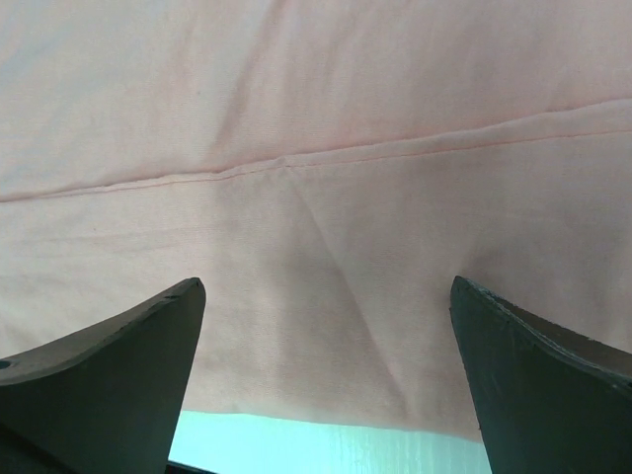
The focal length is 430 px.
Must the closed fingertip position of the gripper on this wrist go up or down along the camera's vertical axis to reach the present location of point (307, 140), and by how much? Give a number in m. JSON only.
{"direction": "up", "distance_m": 0.054}

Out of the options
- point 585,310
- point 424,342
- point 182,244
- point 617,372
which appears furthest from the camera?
point 182,244

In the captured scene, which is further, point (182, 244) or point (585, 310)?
point (182, 244)

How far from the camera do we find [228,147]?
17.4 centimetres

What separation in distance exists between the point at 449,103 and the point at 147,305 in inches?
4.42

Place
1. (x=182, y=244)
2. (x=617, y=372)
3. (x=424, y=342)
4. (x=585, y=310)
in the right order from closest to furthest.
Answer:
(x=617, y=372) → (x=585, y=310) → (x=424, y=342) → (x=182, y=244)

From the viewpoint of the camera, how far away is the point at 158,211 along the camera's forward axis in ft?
0.63

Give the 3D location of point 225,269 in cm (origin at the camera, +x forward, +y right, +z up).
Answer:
(18.4, -3.9, -1.4)

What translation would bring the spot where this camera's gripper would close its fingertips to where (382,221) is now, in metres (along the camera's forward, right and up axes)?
(0.006, 0.020, 0.023)

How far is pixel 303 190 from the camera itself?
0.540 feet

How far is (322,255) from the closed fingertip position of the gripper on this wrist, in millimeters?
20

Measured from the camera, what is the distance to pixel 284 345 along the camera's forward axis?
0.590ft

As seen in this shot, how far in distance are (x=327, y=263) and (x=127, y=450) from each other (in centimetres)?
9.3

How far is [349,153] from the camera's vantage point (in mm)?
156

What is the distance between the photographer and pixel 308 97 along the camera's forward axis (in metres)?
0.16

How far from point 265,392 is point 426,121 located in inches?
5.14

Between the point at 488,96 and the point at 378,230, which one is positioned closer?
the point at 488,96

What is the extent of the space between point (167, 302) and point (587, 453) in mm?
100

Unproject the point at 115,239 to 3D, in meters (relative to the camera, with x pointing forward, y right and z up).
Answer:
(0.205, -0.095, -0.001)

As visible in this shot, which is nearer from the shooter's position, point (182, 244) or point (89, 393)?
point (89, 393)

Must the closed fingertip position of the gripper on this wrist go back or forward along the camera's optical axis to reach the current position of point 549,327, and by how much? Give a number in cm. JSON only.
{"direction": "back", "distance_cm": 5.3}

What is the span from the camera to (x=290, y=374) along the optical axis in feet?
0.59

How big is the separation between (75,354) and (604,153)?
14.9 cm

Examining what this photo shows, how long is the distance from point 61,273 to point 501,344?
0.699 ft

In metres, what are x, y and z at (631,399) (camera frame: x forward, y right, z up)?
(0.059, 0.045, -0.023)

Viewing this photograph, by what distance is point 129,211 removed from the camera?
0.651ft

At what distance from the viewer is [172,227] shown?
19.1 cm
